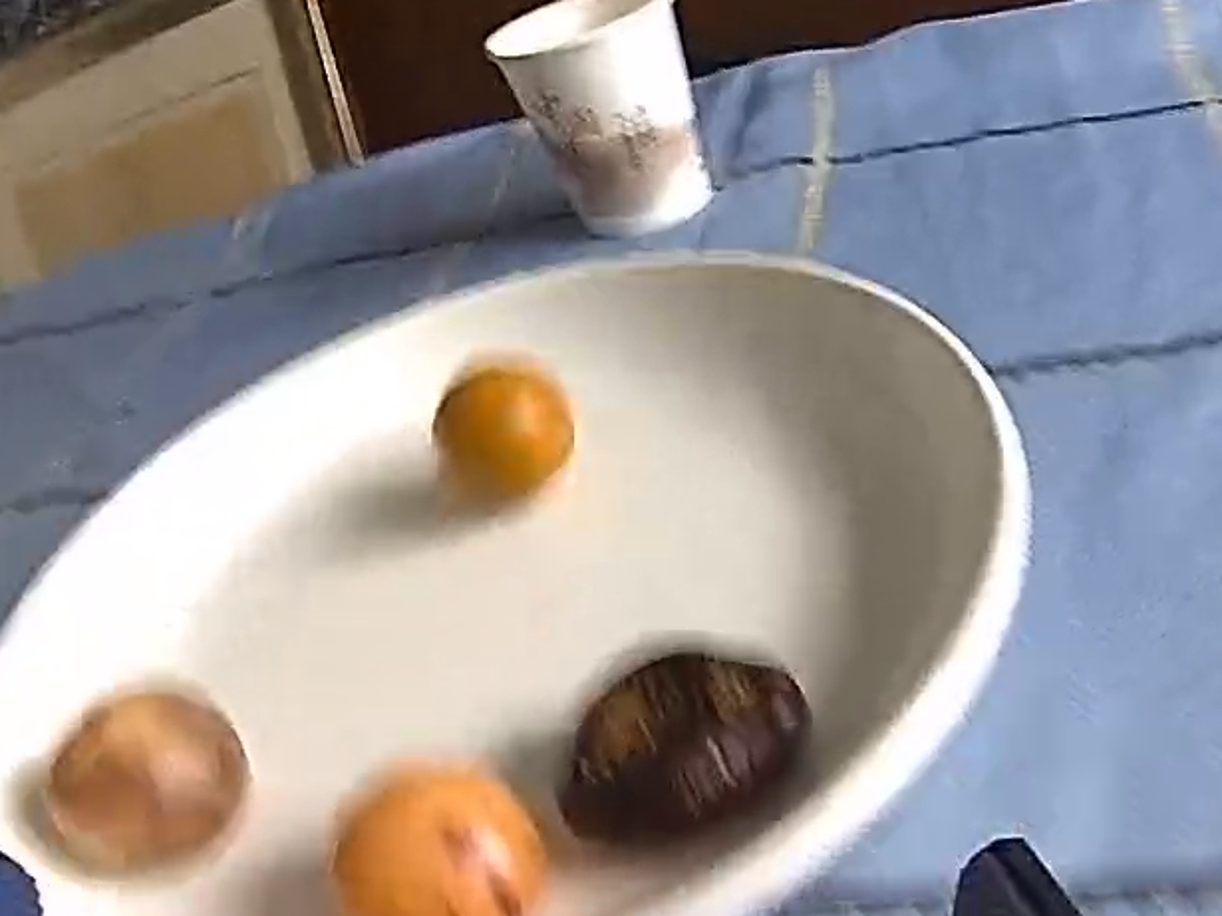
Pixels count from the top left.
width (the dark brown fruit at (686, 744)): 4.1 cm
depth reading for the tan round fruit at (144, 773): 25.0 cm
the paper cup at (607, 104) compared to the white plate at (915, 402), nearer: The white plate
Euclidean distance the tan round fruit at (144, 773) to the orange fruit at (501, 426): 13.1 cm
